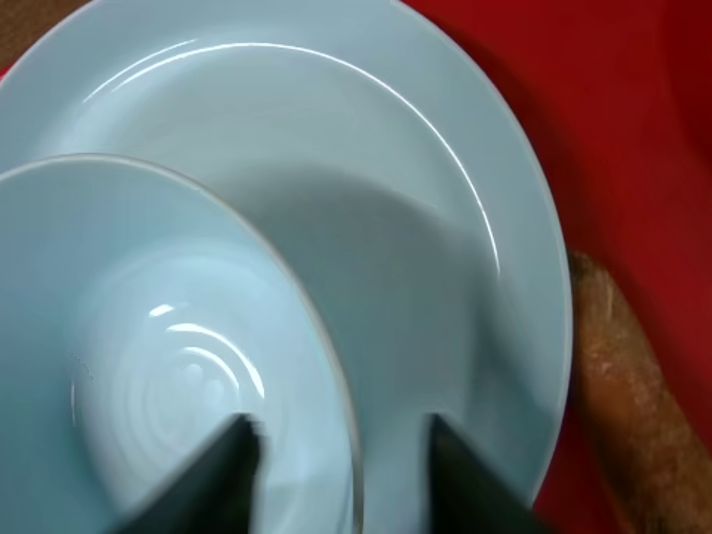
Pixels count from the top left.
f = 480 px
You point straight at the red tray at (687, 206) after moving 81 millimeters right and 36 millimeters up.
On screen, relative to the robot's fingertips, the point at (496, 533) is lower.
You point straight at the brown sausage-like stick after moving 66 millimeters right and 8 millimeters down.
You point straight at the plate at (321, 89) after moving 5 millimeters left and 58 millimeters up.
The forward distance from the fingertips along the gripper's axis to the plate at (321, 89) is 69 millimeters.
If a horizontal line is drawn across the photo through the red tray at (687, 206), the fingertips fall below it.
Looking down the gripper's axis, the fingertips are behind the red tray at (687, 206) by 36 millimeters.
